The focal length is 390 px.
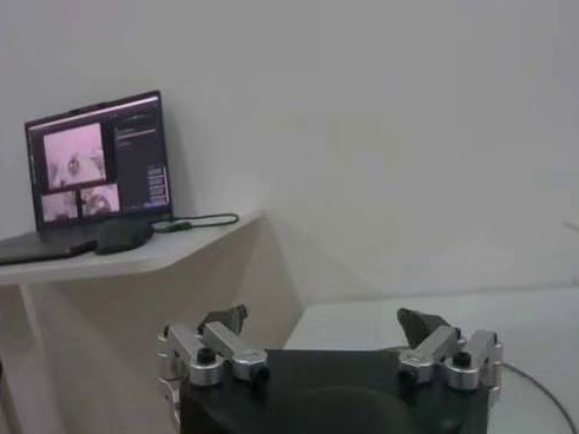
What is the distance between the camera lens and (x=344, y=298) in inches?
29.71

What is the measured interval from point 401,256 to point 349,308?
0.445 feet

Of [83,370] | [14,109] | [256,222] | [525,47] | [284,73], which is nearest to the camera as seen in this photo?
[525,47]

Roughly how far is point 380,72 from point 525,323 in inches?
18.20

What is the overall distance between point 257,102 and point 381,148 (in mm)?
248

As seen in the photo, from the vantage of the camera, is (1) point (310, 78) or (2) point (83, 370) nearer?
(1) point (310, 78)

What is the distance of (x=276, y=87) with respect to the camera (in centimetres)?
72.2

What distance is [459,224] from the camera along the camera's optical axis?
67.1cm

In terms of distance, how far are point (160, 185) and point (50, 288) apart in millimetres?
446

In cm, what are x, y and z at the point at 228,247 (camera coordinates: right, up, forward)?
(-12.5, -6.2, 80.9)

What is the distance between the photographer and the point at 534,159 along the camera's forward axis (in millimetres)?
621

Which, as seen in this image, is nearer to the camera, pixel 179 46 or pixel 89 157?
pixel 179 46

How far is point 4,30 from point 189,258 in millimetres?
637

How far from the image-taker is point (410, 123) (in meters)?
0.666

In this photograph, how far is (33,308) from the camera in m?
0.991

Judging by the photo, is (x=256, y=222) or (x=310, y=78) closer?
(x=310, y=78)

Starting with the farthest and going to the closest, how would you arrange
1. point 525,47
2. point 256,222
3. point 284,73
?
point 256,222
point 284,73
point 525,47

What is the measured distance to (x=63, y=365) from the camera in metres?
0.999

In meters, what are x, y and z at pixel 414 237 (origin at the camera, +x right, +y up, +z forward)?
(0.229, -0.038, 0.697)

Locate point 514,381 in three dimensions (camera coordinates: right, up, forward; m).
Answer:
(0.261, -0.190, 0.431)

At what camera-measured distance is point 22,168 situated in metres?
0.921

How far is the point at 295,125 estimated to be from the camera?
724 millimetres

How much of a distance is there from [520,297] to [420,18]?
0.493m
